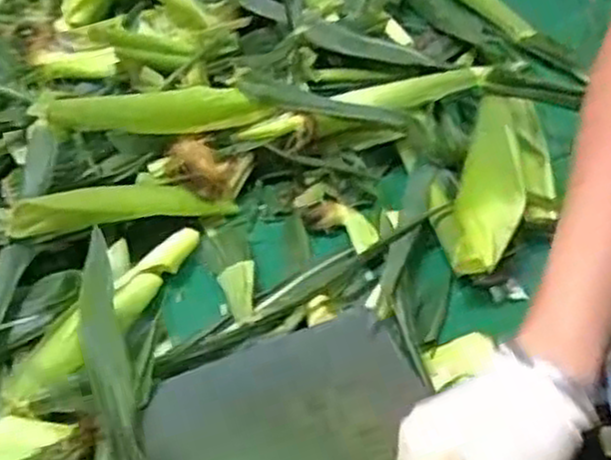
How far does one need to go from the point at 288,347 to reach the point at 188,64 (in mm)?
275

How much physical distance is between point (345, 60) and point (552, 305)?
0.373 metres

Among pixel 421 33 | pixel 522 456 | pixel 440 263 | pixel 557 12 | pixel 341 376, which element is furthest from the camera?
pixel 557 12

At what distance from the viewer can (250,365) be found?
0.553 meters

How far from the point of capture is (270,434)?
1.692 ft

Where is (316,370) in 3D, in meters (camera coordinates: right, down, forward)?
(0.006, 0.098, 0.551)

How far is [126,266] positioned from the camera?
0.610 meters

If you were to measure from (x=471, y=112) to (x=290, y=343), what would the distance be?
0.891 feet

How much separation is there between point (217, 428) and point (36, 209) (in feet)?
0.677

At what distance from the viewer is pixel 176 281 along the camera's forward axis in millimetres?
611

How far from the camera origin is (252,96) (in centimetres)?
64.4

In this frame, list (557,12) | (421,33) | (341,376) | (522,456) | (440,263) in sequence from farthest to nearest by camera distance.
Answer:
(557,12) > (421,33) > (440,263) > (341,376) > (522,456)

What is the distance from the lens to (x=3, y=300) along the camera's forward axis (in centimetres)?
55.3

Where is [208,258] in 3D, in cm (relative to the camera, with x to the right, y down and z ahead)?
(-8.1, 2.3, 62.4)

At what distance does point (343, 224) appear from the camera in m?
0.643

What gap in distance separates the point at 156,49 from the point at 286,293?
25.9 centimetres

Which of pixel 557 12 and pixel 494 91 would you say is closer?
pixel 494 91

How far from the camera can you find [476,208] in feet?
1.924

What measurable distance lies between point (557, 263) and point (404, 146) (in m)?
0.283

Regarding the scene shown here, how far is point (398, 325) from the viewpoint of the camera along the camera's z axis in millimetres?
576

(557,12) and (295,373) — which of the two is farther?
(557,12)

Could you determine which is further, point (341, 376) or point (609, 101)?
point (341, 376)

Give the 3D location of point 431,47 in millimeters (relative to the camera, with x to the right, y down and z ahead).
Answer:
(121, -180, 770)
